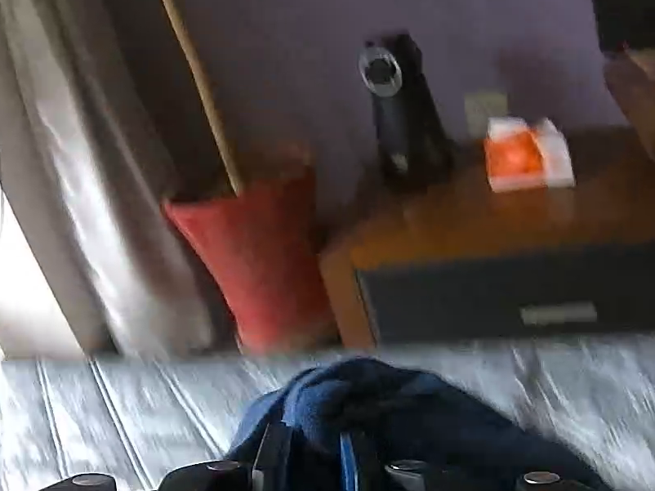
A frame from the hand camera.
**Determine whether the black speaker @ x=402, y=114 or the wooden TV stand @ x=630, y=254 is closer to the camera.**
The wooden TV stand

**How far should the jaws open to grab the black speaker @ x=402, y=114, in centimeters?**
10.7 centimeters

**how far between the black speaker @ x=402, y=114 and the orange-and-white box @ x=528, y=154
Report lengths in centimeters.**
21.5 centimeters

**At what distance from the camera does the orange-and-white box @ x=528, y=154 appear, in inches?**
33.8 inches

